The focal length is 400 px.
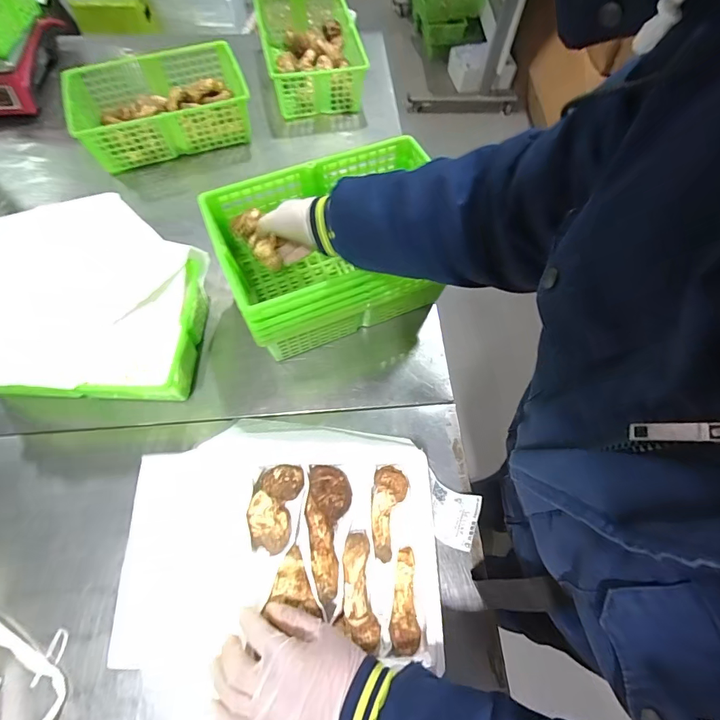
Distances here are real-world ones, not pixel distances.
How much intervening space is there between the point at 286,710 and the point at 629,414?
0.351m

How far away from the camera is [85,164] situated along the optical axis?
0.843 metres

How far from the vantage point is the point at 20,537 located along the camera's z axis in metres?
0.528

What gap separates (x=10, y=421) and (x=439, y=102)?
238.7 cm

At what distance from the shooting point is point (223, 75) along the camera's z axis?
863 millimetres

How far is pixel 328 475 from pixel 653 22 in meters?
0.433

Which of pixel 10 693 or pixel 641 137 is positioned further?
pixel 10 693

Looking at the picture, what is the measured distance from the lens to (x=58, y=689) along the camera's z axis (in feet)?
1.502

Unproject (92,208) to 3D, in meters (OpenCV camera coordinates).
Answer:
(-0.405, -0.229, 0.601)

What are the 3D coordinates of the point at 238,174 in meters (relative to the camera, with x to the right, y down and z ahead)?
(-0.258, -0.395, 0.843)

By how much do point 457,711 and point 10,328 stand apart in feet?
2.470

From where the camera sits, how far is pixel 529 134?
34.2 centimetres

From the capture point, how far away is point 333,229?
1.527 ft

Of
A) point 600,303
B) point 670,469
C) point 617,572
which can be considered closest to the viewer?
point 670,469

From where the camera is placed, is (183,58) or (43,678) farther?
(183,58)

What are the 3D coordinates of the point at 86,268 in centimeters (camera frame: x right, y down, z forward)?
(-43.8, -14.6, 63.5)

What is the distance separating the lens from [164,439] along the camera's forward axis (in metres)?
0.594

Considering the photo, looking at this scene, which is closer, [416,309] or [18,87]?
[416,309]

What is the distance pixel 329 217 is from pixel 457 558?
475 millimetres

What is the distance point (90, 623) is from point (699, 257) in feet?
2.227

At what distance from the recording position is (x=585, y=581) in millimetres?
219

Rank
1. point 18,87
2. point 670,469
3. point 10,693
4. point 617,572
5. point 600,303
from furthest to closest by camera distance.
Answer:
point 18,87, point 10,693, point 600,303, point 617,572, point 670,469

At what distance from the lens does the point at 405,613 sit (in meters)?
0.416
